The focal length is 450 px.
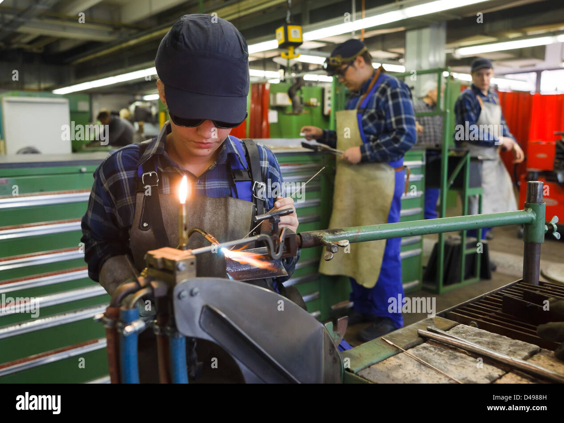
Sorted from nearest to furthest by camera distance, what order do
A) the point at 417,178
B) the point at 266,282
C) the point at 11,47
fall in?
the point at 266,282
the point at 417,178
the point at 11,47

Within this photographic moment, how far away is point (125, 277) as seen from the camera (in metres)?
1.11

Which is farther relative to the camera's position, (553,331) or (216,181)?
(216,181)

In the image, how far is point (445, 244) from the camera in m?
3.84

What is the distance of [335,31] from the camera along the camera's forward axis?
547cm

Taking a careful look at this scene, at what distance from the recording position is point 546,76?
39.4 ft

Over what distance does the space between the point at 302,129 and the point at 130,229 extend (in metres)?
2.04

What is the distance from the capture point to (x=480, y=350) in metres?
0.95

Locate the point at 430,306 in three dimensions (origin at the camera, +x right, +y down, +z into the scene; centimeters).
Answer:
(115, 73, 348)

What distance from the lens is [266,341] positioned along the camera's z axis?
30.0 inches

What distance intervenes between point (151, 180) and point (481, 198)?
3526 mm

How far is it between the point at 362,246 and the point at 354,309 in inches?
21.4

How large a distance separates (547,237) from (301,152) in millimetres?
4380

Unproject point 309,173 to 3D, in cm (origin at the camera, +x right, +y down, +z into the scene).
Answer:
(17, -24, 287)

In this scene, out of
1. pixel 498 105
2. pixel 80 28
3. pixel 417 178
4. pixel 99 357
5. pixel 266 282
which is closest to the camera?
pixel 266 282

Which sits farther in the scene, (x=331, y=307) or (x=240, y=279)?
(x=331, y=307)

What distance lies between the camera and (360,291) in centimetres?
301

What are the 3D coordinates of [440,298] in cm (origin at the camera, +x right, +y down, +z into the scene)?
(126, 69, 359)

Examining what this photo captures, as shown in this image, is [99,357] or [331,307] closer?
[99,357]

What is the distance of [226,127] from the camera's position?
1050mm

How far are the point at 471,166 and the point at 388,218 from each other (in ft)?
4.71

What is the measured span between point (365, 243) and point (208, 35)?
2034 millimetres

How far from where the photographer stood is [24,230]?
75.8 inches
